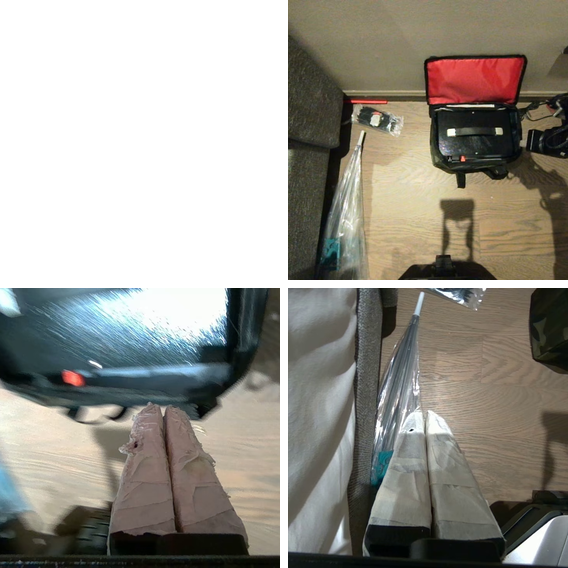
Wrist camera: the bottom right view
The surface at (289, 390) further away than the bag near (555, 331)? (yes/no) no
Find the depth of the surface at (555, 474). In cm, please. 67.9 centimetres
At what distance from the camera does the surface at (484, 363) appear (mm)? 688 millimetres
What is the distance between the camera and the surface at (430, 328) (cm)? 68.4 centimetres
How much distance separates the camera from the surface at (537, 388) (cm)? 69.4 centimetres
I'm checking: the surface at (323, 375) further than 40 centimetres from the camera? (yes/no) no
